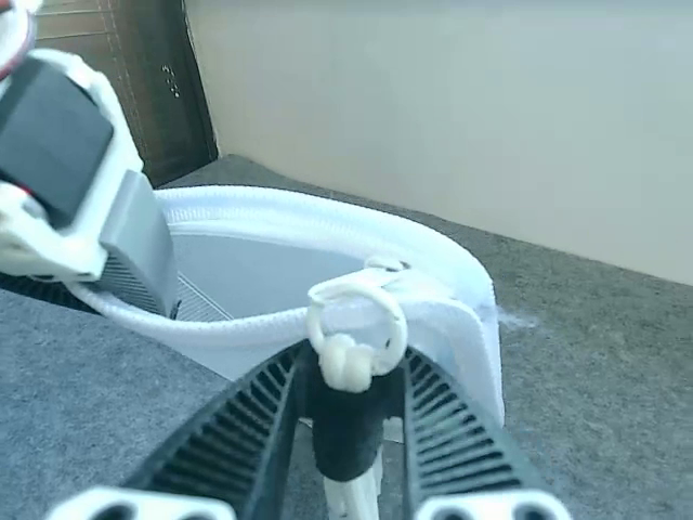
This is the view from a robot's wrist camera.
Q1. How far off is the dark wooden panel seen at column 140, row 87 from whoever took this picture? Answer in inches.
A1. 26.7 inches

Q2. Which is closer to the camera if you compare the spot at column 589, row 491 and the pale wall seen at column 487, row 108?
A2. the spot at column 589, row 491

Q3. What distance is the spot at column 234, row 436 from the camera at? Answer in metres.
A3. 0.091 metres

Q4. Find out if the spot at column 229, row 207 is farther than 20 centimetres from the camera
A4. no

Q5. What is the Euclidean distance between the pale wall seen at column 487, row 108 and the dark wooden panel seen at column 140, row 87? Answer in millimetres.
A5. 486 millimetres

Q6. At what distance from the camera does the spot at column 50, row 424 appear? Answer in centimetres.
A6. 33.5 centimetres

